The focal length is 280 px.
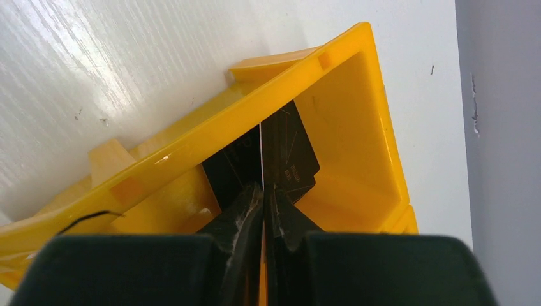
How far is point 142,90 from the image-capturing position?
0.148 metres

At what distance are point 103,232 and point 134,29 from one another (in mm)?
110

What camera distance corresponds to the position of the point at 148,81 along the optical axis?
5.87 inches

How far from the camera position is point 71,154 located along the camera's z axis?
0.134m

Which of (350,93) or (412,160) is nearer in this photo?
(350,93)

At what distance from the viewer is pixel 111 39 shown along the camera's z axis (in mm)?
136

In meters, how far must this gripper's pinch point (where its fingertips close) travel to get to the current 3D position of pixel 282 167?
0.043

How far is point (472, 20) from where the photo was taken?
0.354 meters

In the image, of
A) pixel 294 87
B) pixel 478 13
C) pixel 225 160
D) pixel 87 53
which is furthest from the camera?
pixel 478 13

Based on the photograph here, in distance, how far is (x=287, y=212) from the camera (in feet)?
0.309

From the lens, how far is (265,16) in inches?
7.22

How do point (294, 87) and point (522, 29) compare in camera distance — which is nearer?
point (294, 87)

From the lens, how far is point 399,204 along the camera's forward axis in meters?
0.169

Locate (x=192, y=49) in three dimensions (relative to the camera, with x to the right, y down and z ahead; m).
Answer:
(-0.044, -0.060, 0.160)

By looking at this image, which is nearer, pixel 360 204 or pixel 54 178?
pixel 54 178

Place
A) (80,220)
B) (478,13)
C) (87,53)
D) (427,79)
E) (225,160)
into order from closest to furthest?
(80,220) < (87,53) < (225,160) < (427,79) < (478,13)

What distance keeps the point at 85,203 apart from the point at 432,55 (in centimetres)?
36.8

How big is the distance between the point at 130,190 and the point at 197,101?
0.317 ft

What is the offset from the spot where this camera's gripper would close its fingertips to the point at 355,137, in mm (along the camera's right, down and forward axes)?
(55, -27, 16)

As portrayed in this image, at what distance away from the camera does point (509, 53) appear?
0.350 metres

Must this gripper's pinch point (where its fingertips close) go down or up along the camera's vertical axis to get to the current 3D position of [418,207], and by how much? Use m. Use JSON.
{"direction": "down", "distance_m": 0.055}

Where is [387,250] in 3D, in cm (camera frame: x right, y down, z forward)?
(1.4, 1.2, 3.2)

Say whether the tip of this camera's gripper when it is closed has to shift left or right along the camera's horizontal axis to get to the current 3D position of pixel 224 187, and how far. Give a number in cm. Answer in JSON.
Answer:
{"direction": "left", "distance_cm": 2.4}

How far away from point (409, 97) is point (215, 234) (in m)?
0.297

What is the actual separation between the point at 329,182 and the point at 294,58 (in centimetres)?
11.3

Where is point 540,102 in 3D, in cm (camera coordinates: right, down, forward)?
(35.4, -6.4, 35.4)

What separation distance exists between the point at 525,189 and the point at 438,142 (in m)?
0.198
